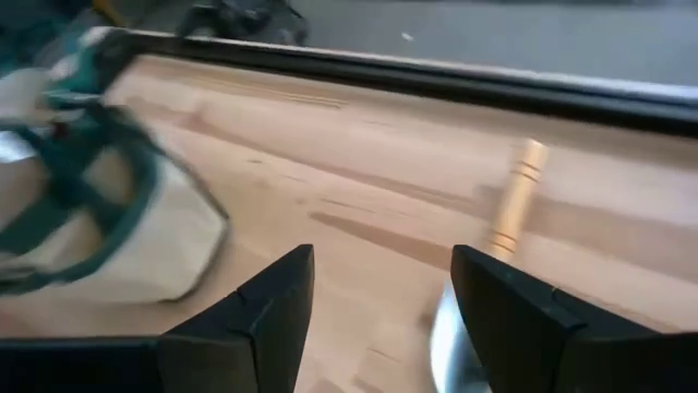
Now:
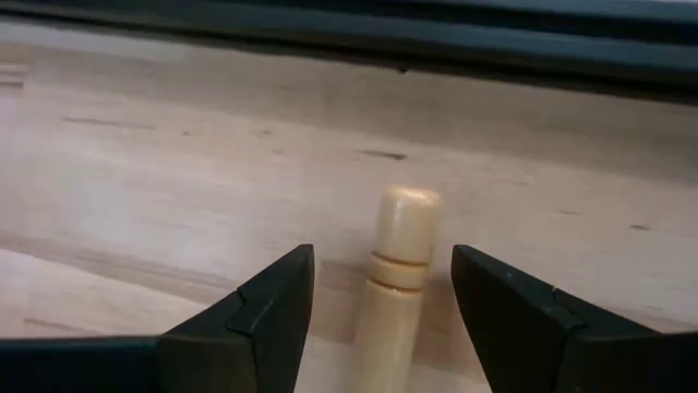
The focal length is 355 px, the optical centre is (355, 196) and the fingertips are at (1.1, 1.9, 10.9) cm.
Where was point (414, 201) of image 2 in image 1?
[538, 146]
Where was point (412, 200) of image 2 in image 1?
[537, 145]
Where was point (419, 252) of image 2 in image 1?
[540, 168]
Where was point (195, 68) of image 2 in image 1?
[430, 107]
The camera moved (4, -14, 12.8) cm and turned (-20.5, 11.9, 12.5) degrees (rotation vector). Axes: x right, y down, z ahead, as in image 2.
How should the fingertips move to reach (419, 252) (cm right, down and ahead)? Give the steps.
Match in image 1: (540, 168)
Lens distortion: small
With the camera's turn undone = (540, 168) rotated by (20.5, -11.9, -12.5) degrees = (445, 5)
Shift in y = 5 − 252 = -247 px
Pixels from centre = 5 − 196 = -191 px
Depth = (focal length × move down − pixels from centre × move ahead) / shift = (355 × (-14) − (-191) × 12.8) / (-247) = (-4970 − (-2444.8)) / (-247) = -2525.2 / (-247) = 10.2 cm
Right of the camera = (x − centre x) × depth / focal length = (419 − 355) × 10.2 / 355 = 1.8 cm
Down from the camera = (y − centre y) × depth / focal length = (252 − 196) × 10.2 / 355 = 1.6 cm
Offset = (right, down, depth) − fingertips = (1.8, 1.6, 10.2) − (1.1, 1.9, 10.9) = (0.7, -0.3, -0.7) cm
Is that point where the fingertips would close? yes
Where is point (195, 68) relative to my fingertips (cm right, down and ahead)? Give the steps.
Match in image 1: (430, 107)
Lens distortion: small
With the camera's turn undone = (430, 107) rotated by (20.5, -11.9, -12.5) degrees = (322, -54)
Shift in x = 322 − 195 = 127 px
Pixels from centre = 322 − 355 = -33 px
Depth = (focal length × move right − pixels from centre × move ahead) / shift = (355 × 4 − (-33) × 12.8) / 127 = (1420 − (-422.4)) / 127 = 1842.4 / 127 = 14.5 cm
Right of the camera = (x − centre x) × depth / focal length = (195 − 355) × 14.5 / 355 = -6.5 cm
Down from the camera = (y − centre y) × depth / focal length = (68 − 196) × 14.5 / 355 = -5.2 cm
Offset = (right, down, depth) − fingertips = (-6.5, -5.2, 14.5) − (1.1, 1.9, 10.9) = (-7.6, -7.1, 3.6) cm
Is that point where the fingertips would close? no
